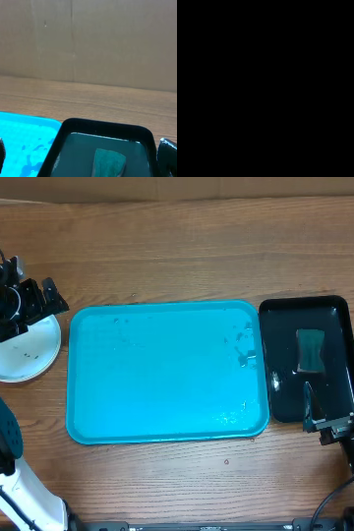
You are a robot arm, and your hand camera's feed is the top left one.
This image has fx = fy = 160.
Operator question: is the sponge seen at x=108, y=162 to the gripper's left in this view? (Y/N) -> N.
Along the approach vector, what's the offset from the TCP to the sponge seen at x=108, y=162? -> About 11.7 cm, forward only.
